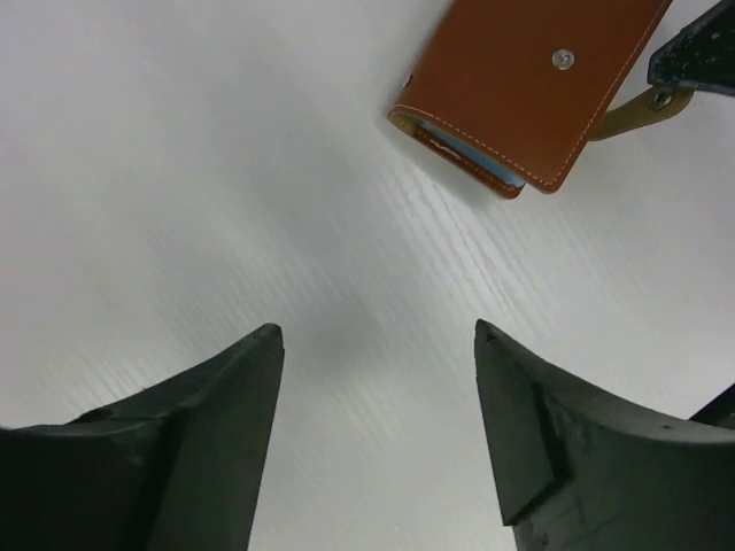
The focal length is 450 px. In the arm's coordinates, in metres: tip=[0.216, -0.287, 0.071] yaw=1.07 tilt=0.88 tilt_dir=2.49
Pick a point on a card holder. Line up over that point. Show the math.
Card holder: at (511, 86)
Where the gripper would land: (355, 317)
Error right in the picture ≈ 0.061 m
Error up in the picture ≈ 0.097 m
Picture right, in the arm's axes = (cos(yaw), sin(yaw)) = (cos(1.07), sin(1.07)) = (0.480, 0.877)
Picture up, in the arm's axes = (-sin(yaw), cos(yaw)) = (-0.877, 0.480)
Move = error right × picture right + error up × picture up = 0.061 × (0.480, 0.877) + 0.097 × (-0.877, 0.480) = (-0.056, 0.100) m
Goal = tip + move = (0.216, -0.287) + (-0.056, 0.100) = (0.160, -0.187) m
Length of the move = √((-0.056)² + 0.100²) = 0.115 m
Lined up before moving (within 0.02 m)? 0.115 ≥ 0.02, so no
